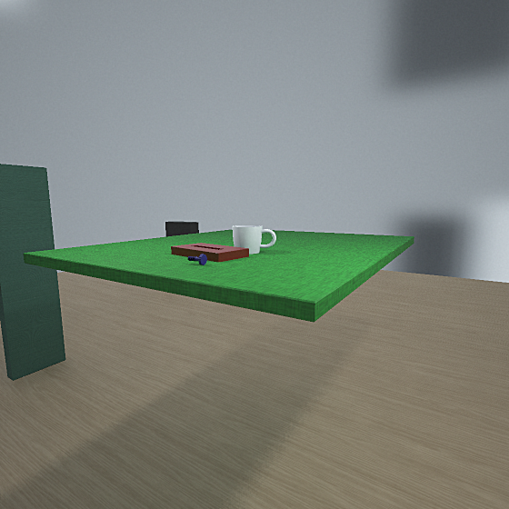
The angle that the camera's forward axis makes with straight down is 81 deg.
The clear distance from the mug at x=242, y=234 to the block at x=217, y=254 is 0.7 in.
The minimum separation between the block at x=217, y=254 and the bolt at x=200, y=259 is 1.3 in.
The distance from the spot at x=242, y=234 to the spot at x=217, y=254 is 5.2 in.
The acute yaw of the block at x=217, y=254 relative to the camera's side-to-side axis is 41 deg.
